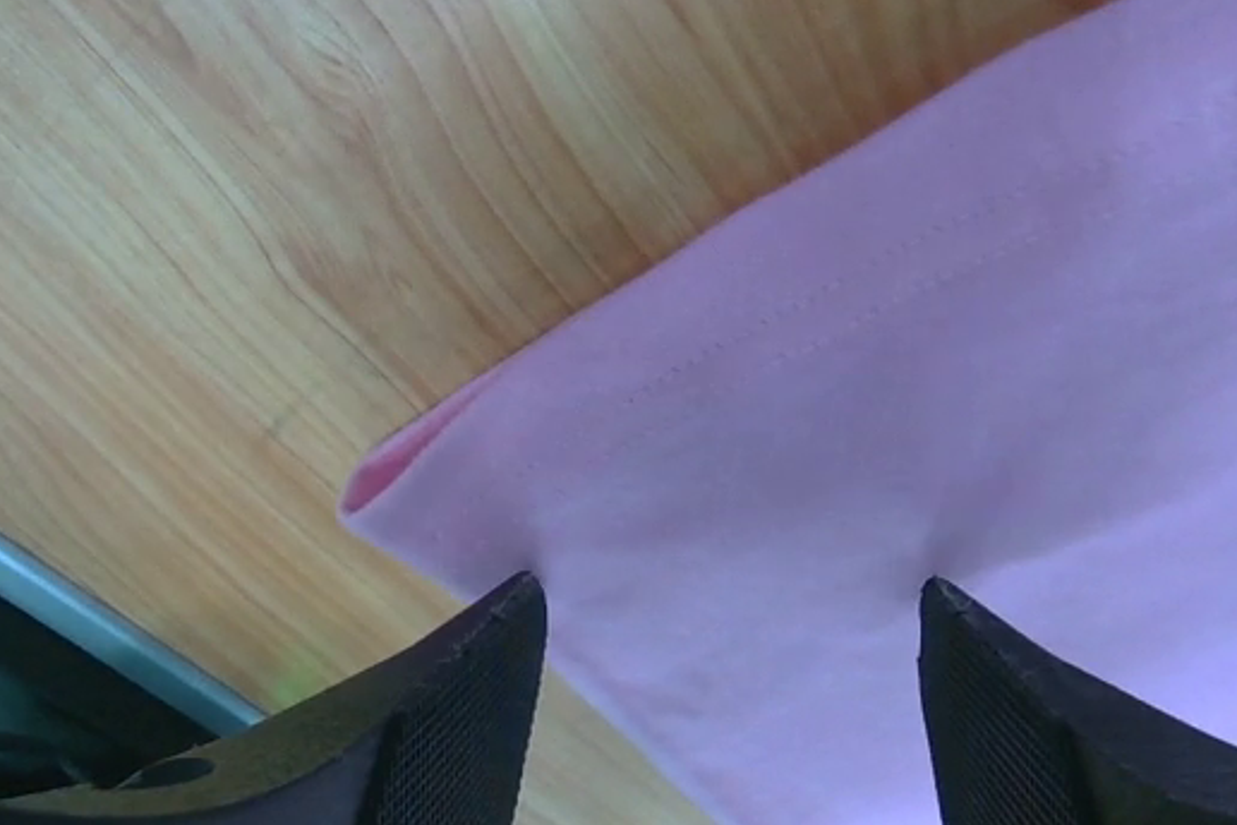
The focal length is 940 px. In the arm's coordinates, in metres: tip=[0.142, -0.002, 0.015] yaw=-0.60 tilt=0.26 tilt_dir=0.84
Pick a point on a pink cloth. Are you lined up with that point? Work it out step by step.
Pink cloth: pixel (1111, 348)
Spot straight below the gripper: (727, 578)
Offset right in the image ≈ 0.053 m
Offset up in the image ≈ 0.043 m
Image right, in the arm's axes = (cos(yaw), sin(yaw)) = (cos(-0.60), sin(-0.60)) = (0.825, -0.565)
Image up, in the arm's axes = (-sin(yaw), cos(yaw)) = (0.565, 0.825)
Move = offset right × image right + offset up × image up = 0.053 × (0.825, -0.565) + 0.043 × (0.565, 0.825) = (0.068, 0.006) m
New position = tip + move = (0.142, -0.002) + (0.068, 0.006) = (0.210, 0.004) m
Distance to move = √(0.068² + 0.006²) = 0.068 m
Lined up (within 0.02 m)? 0.068 ≥ 0.02, so no
